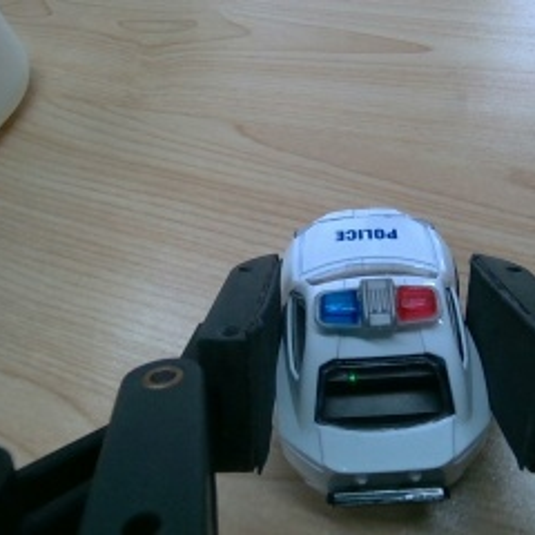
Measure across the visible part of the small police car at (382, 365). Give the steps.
Physical size ≈ 5.3 cm
Endpoints: (382, 210), (382, 502)
Size in pixels = 502 - 210 = 292 px
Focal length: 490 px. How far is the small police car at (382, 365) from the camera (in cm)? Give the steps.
Depth = focal length × physical size / size in pixels = 490 × 5.3 / 292 = 8.9 cm
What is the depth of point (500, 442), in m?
0.11
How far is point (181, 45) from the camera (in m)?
0.19
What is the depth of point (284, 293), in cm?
9.2
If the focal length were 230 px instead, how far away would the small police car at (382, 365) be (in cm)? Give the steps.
Depth = focal length × physical size / size in pixels = 230 × 5.3 / 292 = 4.2 cm
